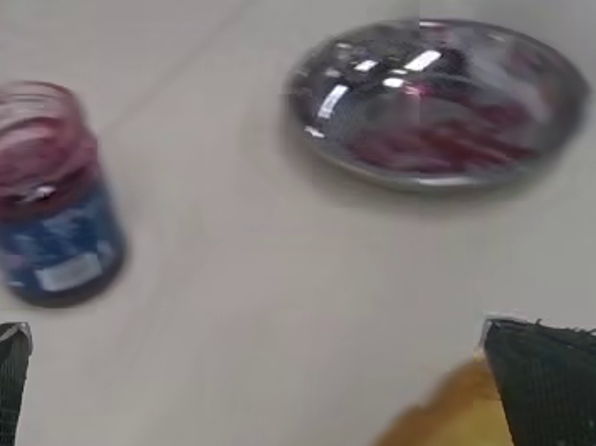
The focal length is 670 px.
camera range to the open blue-labelled jar at pixel column 32, row 198: 24 centimetres.
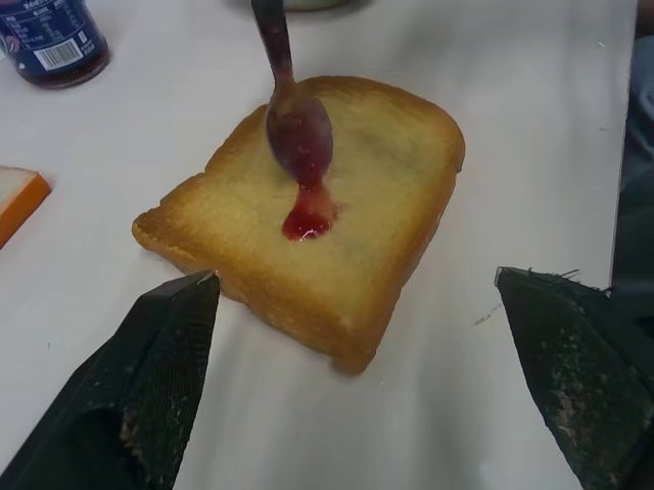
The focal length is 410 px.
camera range to the bread slice at pixel column 353, row 240: 16 centimetres.
